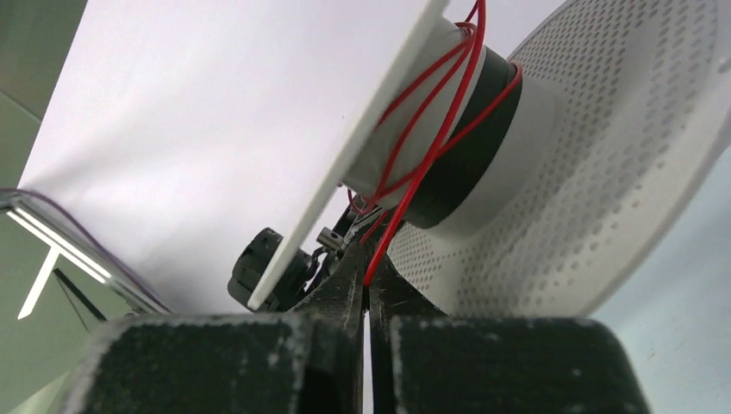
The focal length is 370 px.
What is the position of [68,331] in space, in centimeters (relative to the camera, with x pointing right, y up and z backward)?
(-247.1, -101.1, -302.0)

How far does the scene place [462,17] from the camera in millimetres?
550

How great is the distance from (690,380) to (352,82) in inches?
21.57

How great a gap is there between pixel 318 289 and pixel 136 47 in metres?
0.735

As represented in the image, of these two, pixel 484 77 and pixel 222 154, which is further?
pixel 222 154

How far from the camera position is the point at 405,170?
14.0cm

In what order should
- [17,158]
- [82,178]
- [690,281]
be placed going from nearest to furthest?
[690,281]
[82,178]
[17,158]

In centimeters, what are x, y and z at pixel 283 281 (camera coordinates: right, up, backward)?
(-7.5, -6.4, -32.8)

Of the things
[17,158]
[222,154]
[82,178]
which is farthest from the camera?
[17,158]

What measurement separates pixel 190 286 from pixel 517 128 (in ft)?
2.495

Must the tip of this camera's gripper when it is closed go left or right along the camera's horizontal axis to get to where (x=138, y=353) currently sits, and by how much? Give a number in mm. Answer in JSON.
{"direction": "left", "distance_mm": 20}

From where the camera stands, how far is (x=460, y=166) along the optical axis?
13.9 cm

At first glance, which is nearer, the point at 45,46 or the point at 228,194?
the point at 228,194

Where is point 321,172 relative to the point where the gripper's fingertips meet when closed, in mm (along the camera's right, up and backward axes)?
(-82, 81, -494)

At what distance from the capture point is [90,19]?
63.7cm

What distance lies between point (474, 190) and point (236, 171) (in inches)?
23.66

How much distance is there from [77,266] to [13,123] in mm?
2391

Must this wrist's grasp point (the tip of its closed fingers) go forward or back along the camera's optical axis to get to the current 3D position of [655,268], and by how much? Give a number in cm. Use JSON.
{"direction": "forward", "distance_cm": 29.7}

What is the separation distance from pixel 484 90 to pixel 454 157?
27mm

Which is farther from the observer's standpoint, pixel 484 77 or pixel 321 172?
pixel 321 172

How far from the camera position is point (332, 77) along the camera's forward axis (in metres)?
0.602

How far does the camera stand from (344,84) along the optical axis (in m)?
0.601

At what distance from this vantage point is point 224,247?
0.714 metres

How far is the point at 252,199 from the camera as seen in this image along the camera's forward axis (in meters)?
0.679

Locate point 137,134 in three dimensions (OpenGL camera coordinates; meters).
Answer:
(-0.429, 0.139, -0.683)

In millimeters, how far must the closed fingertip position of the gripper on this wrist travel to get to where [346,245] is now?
120

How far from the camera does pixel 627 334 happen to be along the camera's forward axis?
419 millimetres
